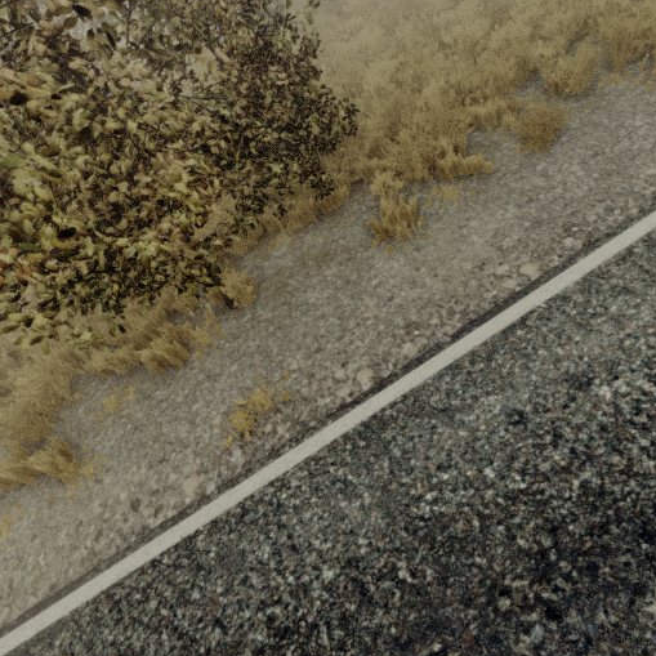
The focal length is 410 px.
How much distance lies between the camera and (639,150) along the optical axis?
4535 mm

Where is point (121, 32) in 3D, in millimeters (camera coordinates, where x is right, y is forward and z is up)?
(-2031, 4307, 2921)

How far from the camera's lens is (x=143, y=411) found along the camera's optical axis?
4985 millimetres

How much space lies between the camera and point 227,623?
294 cm

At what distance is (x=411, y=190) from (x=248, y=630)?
5.22 meters

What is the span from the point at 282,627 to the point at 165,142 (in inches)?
171

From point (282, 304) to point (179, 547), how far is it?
283cm

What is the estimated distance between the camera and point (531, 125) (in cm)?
497

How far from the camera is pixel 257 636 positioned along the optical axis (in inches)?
111

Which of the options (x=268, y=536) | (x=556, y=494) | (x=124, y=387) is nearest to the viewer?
(x=556, y=494)

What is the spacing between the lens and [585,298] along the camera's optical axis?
347 cm

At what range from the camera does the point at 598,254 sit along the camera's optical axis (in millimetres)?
3712

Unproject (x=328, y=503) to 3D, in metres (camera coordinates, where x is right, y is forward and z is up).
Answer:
(0.01, 3.22, -1.39)

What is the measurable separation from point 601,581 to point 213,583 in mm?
2672

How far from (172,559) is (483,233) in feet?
14.7

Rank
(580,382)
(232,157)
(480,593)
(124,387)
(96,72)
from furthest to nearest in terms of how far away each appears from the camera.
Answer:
(124,387)
(232,157)
(96,72)
(580,382)
(480,593)

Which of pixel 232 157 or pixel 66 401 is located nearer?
pixel 232 157

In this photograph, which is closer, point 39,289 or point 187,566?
point 39,289

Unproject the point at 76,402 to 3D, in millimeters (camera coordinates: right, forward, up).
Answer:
(-3281, 5590, -995)

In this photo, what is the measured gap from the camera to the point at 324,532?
3.08m

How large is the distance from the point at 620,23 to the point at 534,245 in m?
3.53

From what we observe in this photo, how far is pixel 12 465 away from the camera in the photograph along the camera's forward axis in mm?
4765
